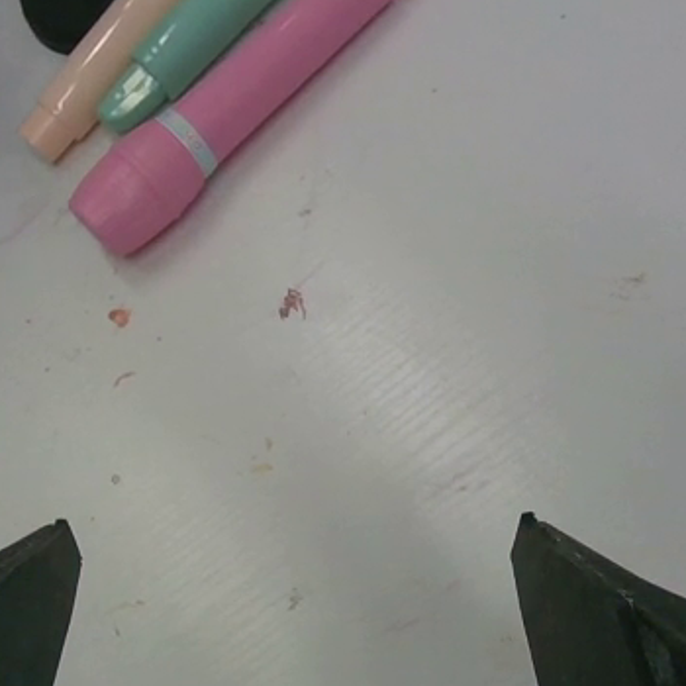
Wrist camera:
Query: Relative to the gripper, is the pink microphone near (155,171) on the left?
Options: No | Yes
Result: Yes
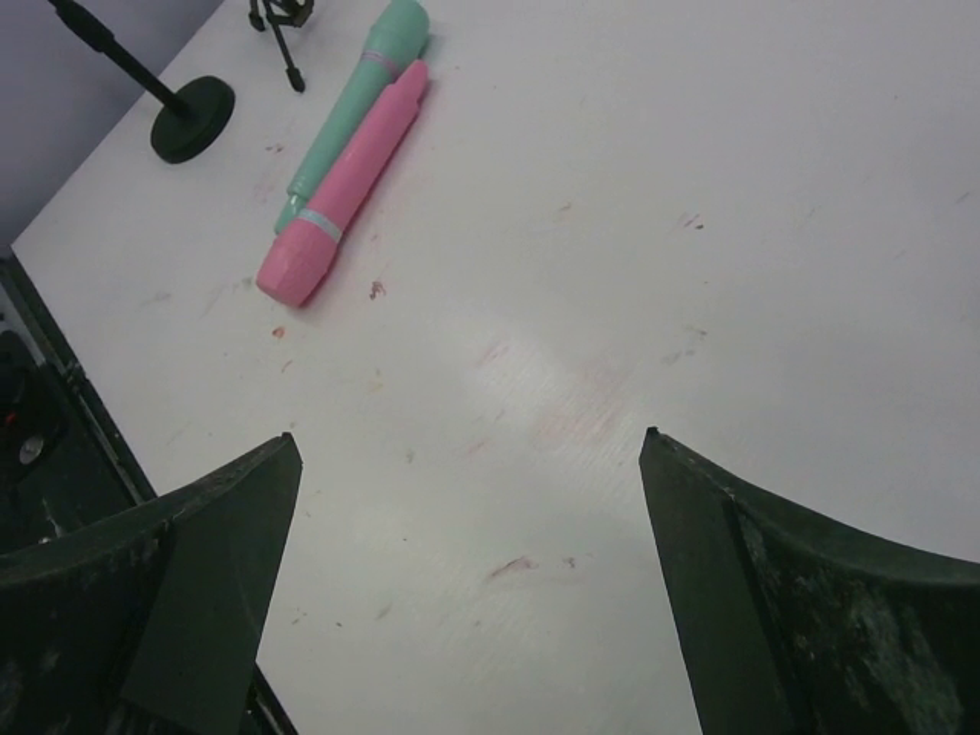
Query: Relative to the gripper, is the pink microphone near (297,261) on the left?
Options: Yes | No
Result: Yes
